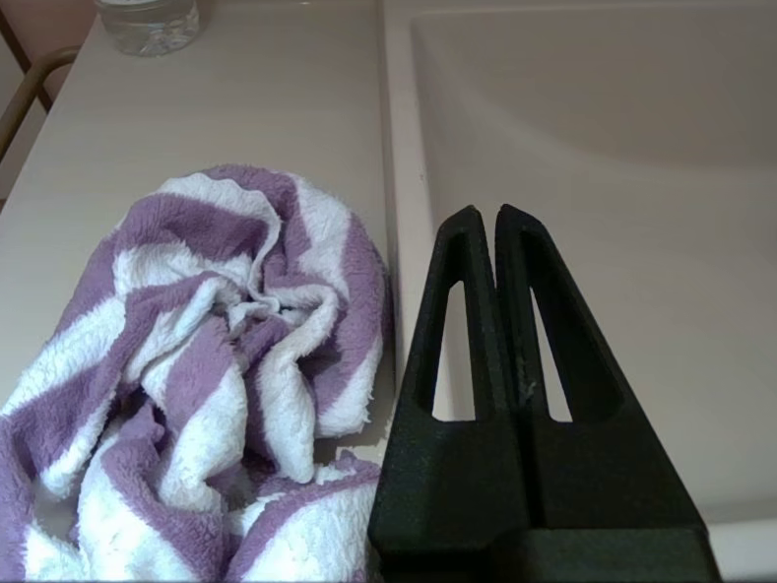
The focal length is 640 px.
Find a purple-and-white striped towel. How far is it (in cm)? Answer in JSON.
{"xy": [206, 362], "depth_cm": 22.6}
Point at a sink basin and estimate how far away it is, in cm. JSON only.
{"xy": [665, 84], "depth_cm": 45.5}
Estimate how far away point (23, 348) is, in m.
0.314
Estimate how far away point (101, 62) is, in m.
0.488
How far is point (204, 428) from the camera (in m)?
0.205
